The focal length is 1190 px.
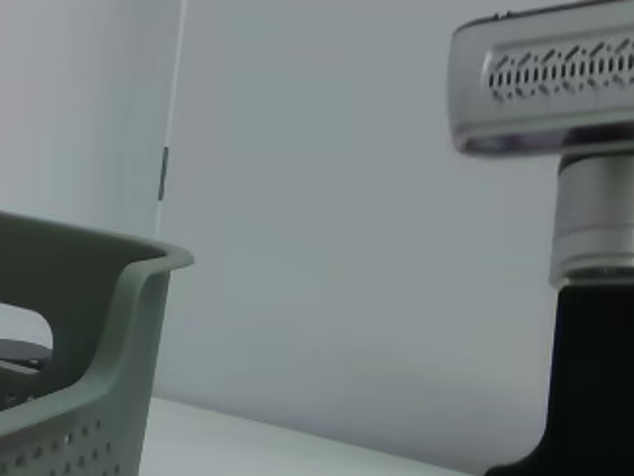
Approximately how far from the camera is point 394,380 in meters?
0.933

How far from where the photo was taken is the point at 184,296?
96.8 centimetres

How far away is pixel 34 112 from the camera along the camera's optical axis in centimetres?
77.1

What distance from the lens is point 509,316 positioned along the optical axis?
909 mm

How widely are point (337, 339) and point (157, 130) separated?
21.9 centimetres

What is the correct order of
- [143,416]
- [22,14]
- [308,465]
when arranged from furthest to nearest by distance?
1. [308,465]
2. [22,14]
3. [143,416]

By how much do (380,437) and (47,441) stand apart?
616mm

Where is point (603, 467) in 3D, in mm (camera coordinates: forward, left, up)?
(397, -93, -75)

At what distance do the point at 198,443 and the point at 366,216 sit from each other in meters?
0.218

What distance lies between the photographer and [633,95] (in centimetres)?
39.8

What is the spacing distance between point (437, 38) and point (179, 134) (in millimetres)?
215

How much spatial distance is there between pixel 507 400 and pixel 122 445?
55.6cm

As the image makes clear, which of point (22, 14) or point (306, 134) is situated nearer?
point (22, 14)

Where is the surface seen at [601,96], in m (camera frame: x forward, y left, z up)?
(0.403, -0.092, 0.045)

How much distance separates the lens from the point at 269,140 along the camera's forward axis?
0.940 m

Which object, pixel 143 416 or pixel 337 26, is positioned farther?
pixel 337 26

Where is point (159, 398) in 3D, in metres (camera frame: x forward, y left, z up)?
(0.979, 0.131, -0.134)

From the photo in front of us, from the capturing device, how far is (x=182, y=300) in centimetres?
96.8

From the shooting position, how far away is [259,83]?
938 mm

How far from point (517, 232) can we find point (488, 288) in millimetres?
47

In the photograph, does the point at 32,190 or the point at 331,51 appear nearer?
the point at 32,190

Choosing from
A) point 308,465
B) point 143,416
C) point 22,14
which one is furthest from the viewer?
point 308,465

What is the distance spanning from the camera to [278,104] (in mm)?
936
